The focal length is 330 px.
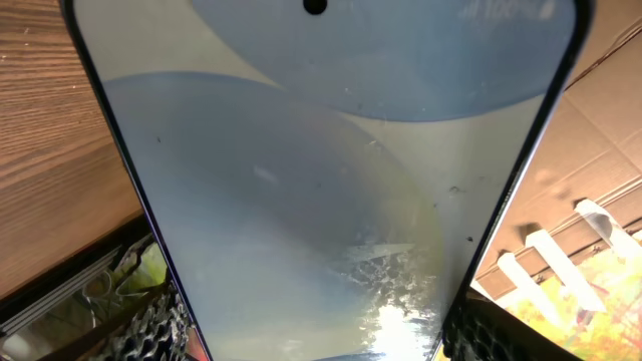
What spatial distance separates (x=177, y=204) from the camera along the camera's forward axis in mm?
69

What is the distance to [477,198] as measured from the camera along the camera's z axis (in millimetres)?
65

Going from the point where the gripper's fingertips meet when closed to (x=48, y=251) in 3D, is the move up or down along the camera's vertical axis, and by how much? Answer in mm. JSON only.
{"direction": "down", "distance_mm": 30}

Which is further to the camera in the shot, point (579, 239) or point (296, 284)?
point (579, 239)

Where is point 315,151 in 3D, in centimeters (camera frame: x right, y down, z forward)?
(-0.1, -0.5, 6.1)

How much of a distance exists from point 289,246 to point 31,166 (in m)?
0.205

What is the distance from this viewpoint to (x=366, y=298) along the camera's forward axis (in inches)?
3.25

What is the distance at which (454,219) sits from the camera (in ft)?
0.225

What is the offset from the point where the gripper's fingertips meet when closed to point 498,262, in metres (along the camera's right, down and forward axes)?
(0.544, 0.216, 0.903)

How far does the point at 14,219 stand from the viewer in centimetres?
21.8

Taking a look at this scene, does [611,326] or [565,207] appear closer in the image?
[565,207]

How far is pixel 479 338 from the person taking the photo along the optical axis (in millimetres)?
74

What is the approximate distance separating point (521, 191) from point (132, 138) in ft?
3.368

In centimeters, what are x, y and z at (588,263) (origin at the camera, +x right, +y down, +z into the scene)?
(76.2, 23.4, 92.2)

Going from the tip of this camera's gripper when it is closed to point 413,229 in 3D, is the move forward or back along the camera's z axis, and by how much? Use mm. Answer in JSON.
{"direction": "back", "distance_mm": 25}

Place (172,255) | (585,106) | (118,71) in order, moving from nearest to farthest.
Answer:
(118,71), (172,255), (585,106)

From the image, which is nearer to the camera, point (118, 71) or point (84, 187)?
point (118, 71)

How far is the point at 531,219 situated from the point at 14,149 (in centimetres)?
107.4

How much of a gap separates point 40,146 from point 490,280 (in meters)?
1.144

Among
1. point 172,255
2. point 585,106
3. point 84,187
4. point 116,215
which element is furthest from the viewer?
point 585,106

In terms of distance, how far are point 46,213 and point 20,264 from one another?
7.2cm

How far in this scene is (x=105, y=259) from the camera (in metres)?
0.383

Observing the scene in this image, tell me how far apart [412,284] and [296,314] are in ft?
0.105

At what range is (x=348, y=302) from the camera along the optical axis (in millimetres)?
84

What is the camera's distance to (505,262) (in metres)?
0.992

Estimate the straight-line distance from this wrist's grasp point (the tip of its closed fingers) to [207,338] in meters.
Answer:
0.035

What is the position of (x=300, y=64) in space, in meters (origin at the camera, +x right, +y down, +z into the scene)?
(-0.003, -0.019, 0.053)
